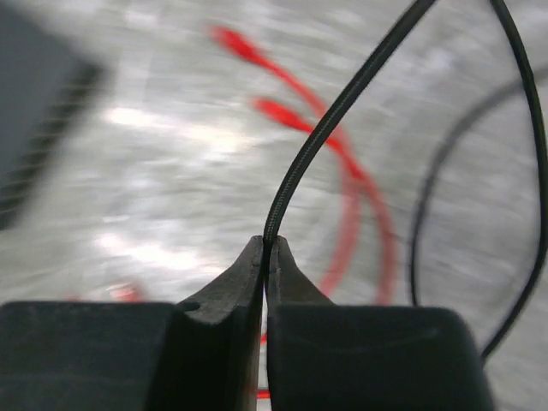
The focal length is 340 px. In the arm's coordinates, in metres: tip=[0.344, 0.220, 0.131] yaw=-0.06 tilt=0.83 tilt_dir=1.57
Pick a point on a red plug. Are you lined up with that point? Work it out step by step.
Red plug: at (231, 38)
Where the gripper would land if lowered straight down: (284, 220)
Offset right in the image: about -0.041 m
Offset up in the image: about 0.141 m
Image right, in the arm's axes = (cos(yaw), sin(yaw)) = (cos(-0.06), sin(-0.06)) = (0.998, -0.060)
Image up, in the arm's axes = (-sin(yaw), cos(yaw)) = (0.060, 0.998)
Move = offset right * image right + offset up * image up = -0.041 * (0.998, -0.060) + 0.141 * (0.060, 0.998) = (-0.032, 0.143) m
New position = tip + move = (0.344, 0.220) + (-0.032, 0.143) = (0.312, 0.363) m
Length of the move = sqrt((-0.032)^2 + 0.143^2) = 0.147 m
Lined up (within 0.02 m)? 0.147 >= 0.02, so no
